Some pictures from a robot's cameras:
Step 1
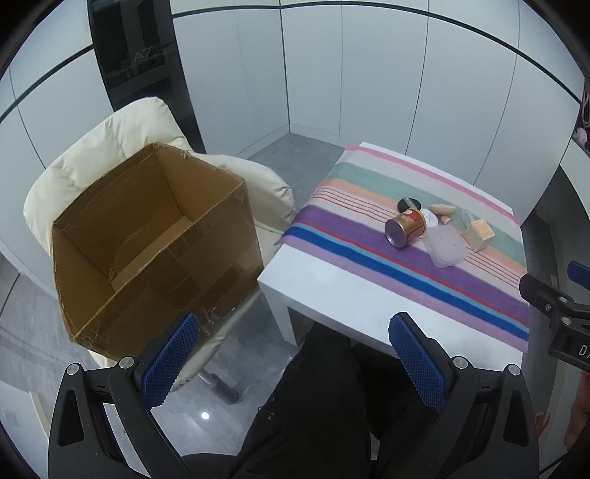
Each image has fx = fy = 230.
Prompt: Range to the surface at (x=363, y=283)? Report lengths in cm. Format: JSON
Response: {"answer_cm": 35.2}

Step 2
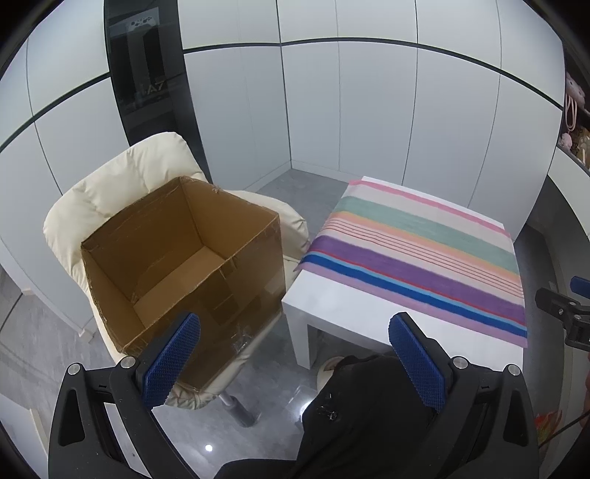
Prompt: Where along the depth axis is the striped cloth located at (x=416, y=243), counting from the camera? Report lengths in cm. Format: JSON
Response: {"answer_cm": 48.8}

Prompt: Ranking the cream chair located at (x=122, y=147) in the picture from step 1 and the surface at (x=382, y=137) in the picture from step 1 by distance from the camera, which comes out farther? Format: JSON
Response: {"answer": "surface at (x=382, y=137) in the picture from step 1"}

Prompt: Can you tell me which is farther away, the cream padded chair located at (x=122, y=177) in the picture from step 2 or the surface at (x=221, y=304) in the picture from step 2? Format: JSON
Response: {"answer": "cream padded chair located at (x=122, y=177) in the picture from step 2"}

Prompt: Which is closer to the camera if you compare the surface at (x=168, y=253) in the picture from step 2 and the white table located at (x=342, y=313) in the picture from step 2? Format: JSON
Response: {"answer": "white table located at (x=342, y=313) in the picture from step 2"}

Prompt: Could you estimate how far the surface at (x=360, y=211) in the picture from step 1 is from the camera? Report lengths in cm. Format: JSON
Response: {"answer_cm": 44.4}

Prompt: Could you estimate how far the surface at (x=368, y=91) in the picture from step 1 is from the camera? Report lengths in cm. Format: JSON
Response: {"answer_cm": 101.1}

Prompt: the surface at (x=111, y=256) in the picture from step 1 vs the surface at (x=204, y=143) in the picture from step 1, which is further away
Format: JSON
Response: {"answer": "surface at (x=204, y=143) in the picture from step 1"}

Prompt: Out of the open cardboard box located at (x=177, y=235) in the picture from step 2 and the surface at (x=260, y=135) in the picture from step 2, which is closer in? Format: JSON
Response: {"answer": "open cardboard box located at (x=177, y=235) in the picture from step 2"}

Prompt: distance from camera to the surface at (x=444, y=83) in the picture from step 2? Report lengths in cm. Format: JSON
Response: {"answer_cm": 72.7}

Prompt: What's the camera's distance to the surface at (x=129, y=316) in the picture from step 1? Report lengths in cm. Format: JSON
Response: {"answer_cm": 18.2}

